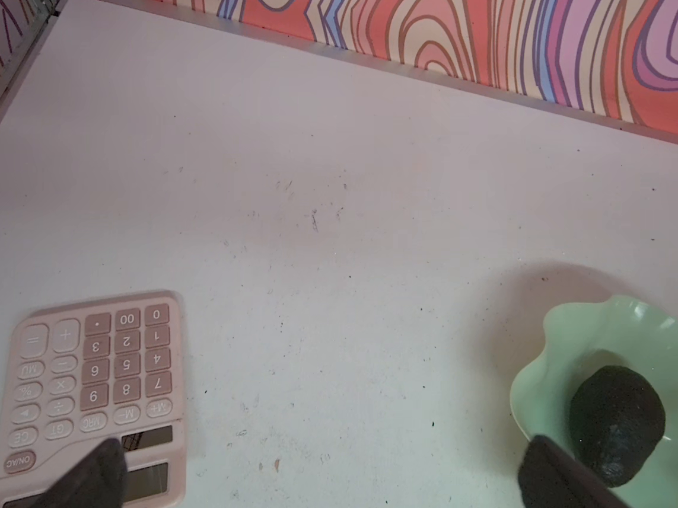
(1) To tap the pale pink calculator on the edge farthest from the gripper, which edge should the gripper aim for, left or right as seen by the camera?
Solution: left
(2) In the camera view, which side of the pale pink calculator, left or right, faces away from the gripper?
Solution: left
